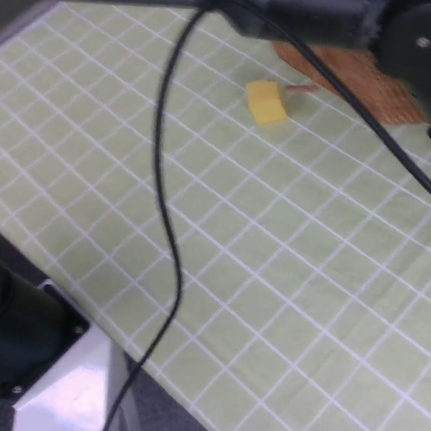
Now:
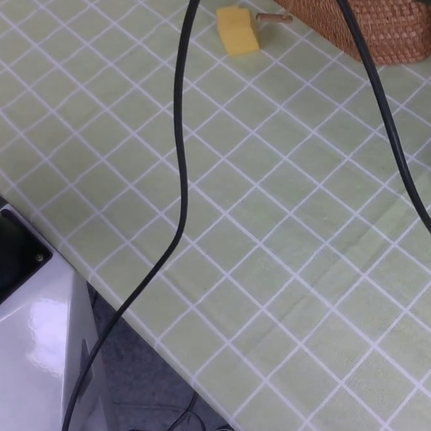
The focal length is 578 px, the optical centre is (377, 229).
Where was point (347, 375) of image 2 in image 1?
[379, 428]
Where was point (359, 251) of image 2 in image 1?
[387, 303]
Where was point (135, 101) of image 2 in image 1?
[169, 173]
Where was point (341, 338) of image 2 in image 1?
[372, 392]
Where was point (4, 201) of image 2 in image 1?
[46, 276]
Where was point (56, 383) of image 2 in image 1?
out of view
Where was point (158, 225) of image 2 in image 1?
[191, 290]
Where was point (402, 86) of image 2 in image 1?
[424, 142]
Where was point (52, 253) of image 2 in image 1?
[90, 324]
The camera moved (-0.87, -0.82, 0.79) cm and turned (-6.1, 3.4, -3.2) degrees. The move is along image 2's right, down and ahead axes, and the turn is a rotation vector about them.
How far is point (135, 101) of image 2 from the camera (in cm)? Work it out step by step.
Match in image 1: (169, 173)
Lens distortion: small
With the camera's turn undone = (169, 173) rotated by (6.1, -3.4, 3.2) degrees = (131, 95)
Disparity in y = 95 - 101 = -6 px, too small to triangulate
Depth: about 61.4 cm
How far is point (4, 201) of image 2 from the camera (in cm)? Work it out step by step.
Match in image 1: (46, 276)
Lens distortion: small
With the camera's turn undone = (46, 276) rotated by (6.1, -3.4, 3.2) degrees = (-1, 195)
Disparity in y = 195 - 201 = -6 px, too small to triangulate
Depth: about 57.6 cm
